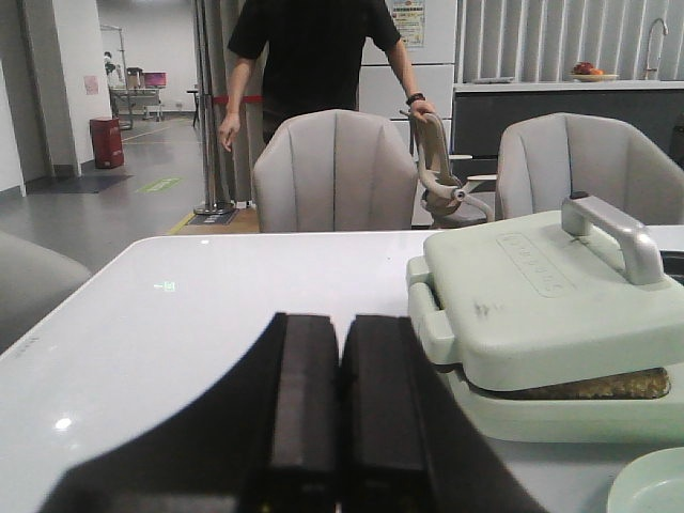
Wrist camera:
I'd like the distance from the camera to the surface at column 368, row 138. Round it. 141 cm
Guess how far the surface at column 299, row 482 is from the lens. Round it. 7 cm
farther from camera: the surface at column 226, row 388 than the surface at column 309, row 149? Nope
